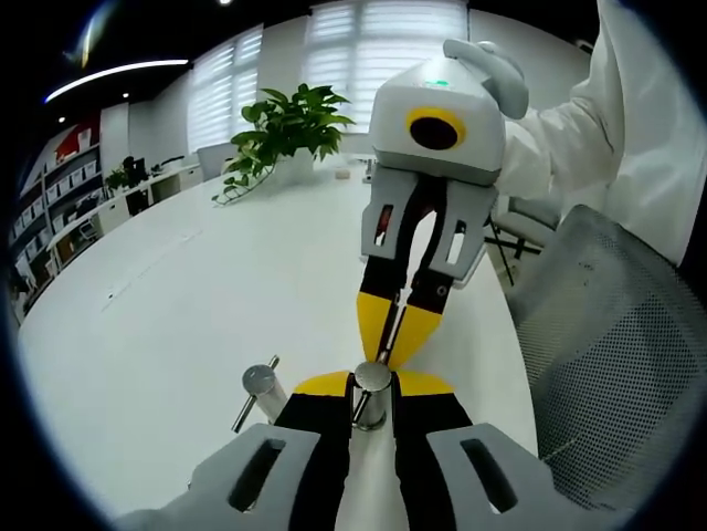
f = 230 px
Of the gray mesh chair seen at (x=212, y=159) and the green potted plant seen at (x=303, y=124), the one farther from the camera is the gray mesh chair.
